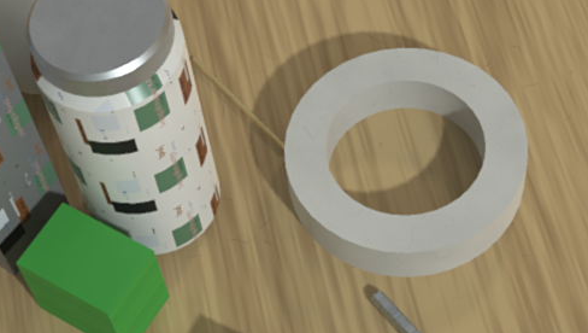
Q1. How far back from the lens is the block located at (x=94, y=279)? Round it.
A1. Looking through the camera, the block located at (x=94, y=279) is about 60 centimeters away.

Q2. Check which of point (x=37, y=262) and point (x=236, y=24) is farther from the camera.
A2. Comparing point (x=236, y=24) and point (x=37, y=262), the more distant object is point (x=236, y=24).

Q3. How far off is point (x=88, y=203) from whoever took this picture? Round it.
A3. The camera sees point (x=88, y=203) at a depth of 63 centimeters.

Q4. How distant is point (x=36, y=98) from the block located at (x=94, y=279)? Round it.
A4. Between the block located at (x=94, y=279) and point (x=36, y=98), the distance is 15 centimeters.

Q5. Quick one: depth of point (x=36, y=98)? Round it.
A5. From where the picture was taken, point (x=36, y=98) is about 71 centimeters away.

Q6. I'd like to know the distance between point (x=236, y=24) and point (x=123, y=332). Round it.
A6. Going straight from point (x=236, y=24) to point (x=123, y=332) covers 19 centimeters.

